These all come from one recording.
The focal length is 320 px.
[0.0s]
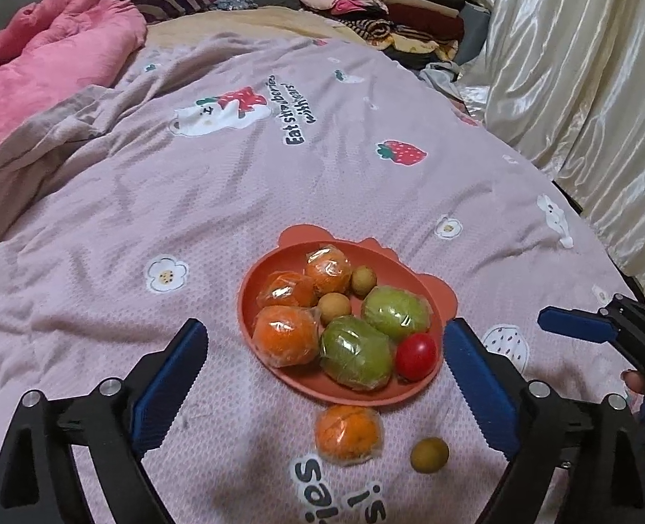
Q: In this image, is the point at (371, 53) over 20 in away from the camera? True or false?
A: true
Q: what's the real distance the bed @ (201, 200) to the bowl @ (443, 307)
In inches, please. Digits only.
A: 9.1
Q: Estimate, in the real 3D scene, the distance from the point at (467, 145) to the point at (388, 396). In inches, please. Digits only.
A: 16.9
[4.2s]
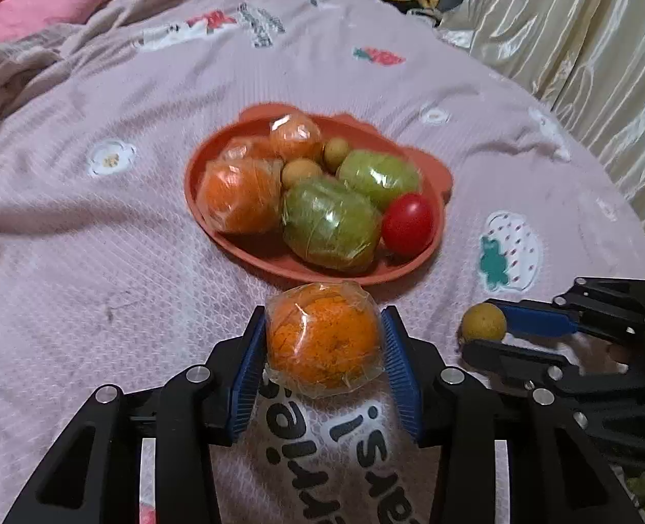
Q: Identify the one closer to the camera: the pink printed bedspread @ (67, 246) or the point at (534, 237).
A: pink printed bedspread @ (67, 246)
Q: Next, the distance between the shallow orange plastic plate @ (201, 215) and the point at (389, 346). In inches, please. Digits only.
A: 4.3
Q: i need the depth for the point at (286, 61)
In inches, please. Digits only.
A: 10.9
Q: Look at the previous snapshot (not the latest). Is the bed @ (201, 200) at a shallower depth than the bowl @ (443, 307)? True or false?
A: false
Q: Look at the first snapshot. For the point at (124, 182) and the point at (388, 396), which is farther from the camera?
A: point at (124, 182)
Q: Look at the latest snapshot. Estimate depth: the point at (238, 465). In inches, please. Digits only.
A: 4.3
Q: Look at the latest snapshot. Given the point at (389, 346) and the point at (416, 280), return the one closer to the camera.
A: point at (389, 346)
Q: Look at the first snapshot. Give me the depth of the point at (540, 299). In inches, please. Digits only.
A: 11.0
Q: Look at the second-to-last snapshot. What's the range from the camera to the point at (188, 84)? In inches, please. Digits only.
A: 18.1
